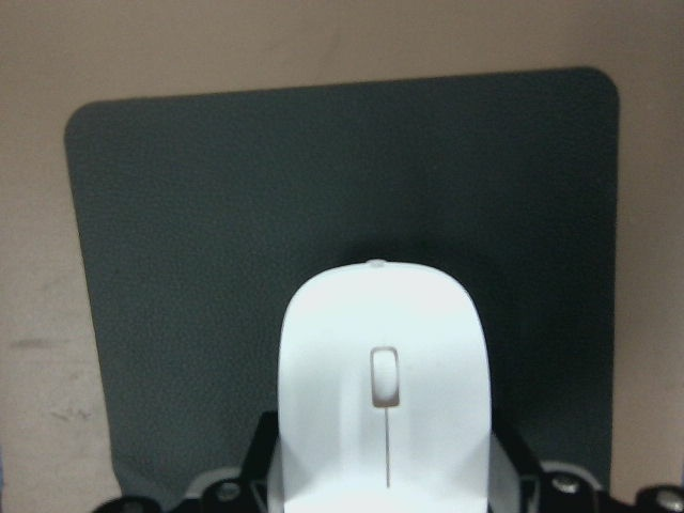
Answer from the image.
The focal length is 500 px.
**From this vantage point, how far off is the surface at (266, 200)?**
Approximately 0.152 m.

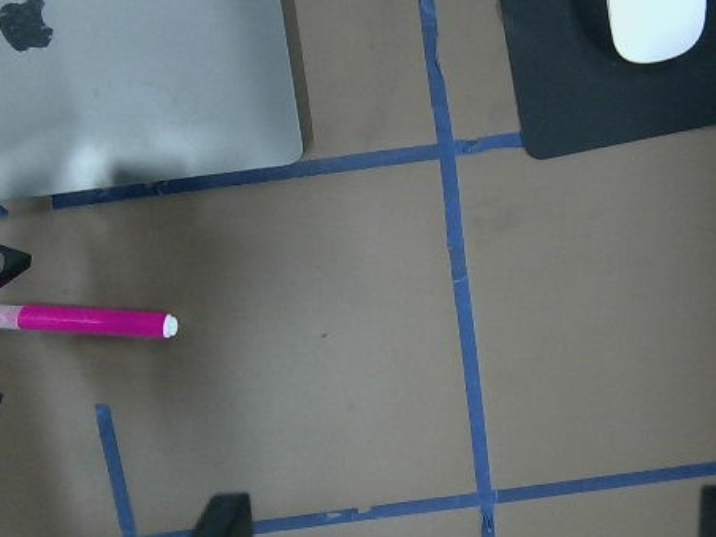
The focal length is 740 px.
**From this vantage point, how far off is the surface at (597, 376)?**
Approximately 0.487 m.

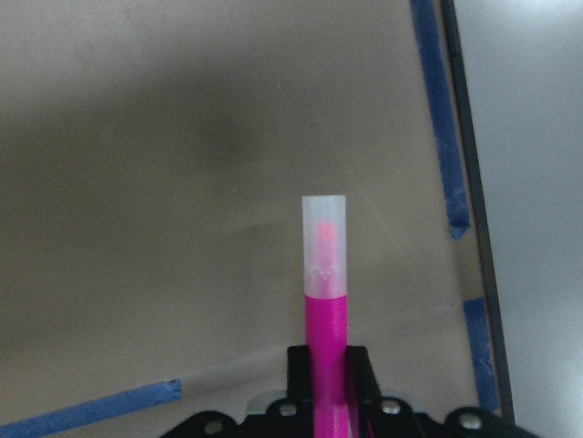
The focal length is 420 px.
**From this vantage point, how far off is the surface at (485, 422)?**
Approximately 0.104 m.

